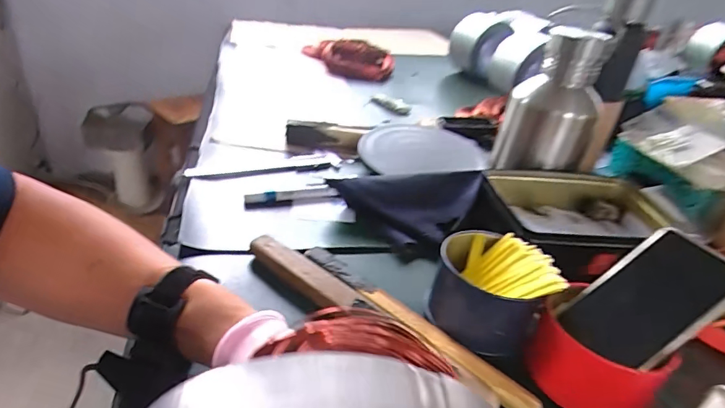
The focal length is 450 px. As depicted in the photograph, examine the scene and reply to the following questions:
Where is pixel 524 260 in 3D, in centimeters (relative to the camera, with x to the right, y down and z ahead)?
(15.4, 5.4, 43.5)

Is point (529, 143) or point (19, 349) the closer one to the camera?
point (529, 143)

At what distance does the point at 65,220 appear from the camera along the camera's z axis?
339 millimetres

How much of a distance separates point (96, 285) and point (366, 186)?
1.088ft

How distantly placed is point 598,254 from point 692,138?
372 millimetres

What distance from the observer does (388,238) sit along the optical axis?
55.1 cm

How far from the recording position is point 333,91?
1.169 meters

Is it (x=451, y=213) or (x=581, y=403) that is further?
(x=451, y=213)

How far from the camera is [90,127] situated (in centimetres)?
174.6

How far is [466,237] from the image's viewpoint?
1.530ft

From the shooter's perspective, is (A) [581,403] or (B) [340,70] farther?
(B) [340,70]

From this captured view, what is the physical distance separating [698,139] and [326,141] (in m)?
0.587

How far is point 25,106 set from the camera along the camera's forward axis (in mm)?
1554

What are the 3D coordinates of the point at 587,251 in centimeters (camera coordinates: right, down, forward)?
(25.0, 5.3, 51.3)

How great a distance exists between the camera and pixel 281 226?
574mm

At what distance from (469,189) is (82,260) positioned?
1.453ft

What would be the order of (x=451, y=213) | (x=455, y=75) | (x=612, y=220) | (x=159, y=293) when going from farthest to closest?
(x=455, y=75)
(x=612, y=220)
(x=451, y=213)
(x=159, y=293)

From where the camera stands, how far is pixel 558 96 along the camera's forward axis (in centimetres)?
64.5

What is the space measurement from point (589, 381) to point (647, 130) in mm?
600

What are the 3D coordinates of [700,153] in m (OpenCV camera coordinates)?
(0.537, -0.080, 0.740)

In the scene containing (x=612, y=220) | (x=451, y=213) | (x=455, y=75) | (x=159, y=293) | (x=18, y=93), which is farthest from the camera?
(x=18, y=93)

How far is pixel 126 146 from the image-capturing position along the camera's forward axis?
1.700m

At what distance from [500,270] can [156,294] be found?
308 mm
